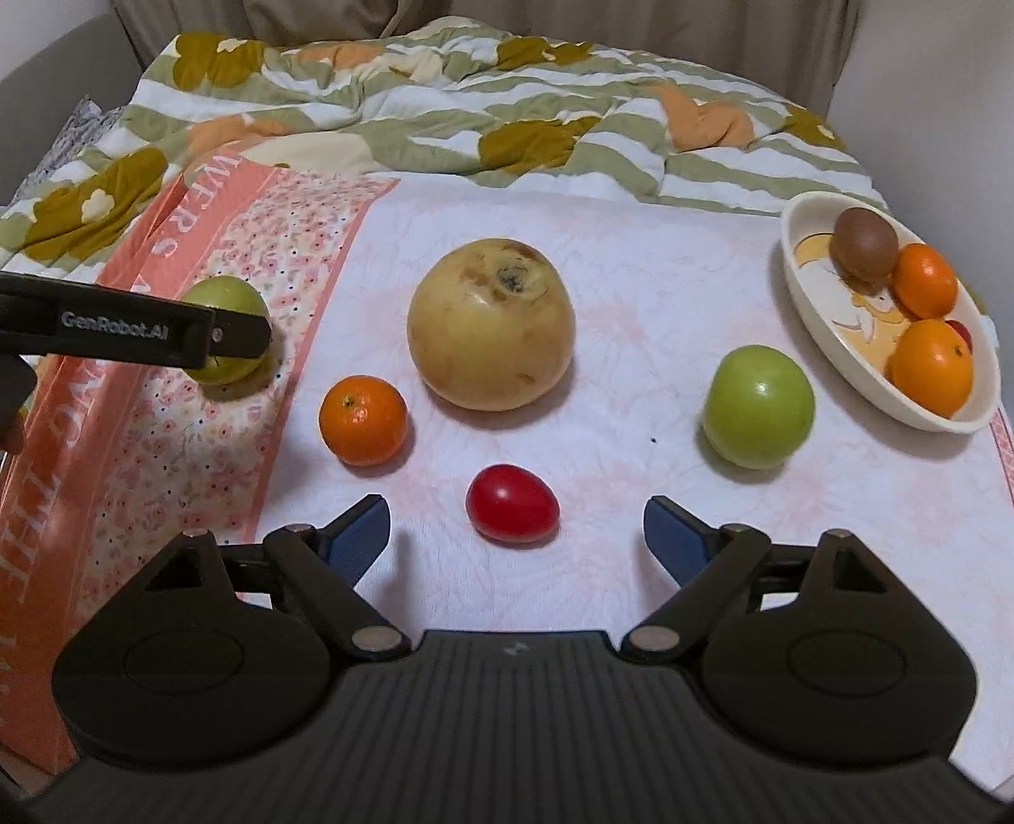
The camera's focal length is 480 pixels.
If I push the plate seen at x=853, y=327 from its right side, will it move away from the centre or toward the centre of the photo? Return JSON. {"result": "toward the centre"}
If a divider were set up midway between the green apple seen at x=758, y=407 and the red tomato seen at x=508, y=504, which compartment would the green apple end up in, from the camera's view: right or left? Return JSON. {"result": "right"}
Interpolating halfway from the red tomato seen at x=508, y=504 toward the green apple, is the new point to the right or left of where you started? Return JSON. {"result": "right"}
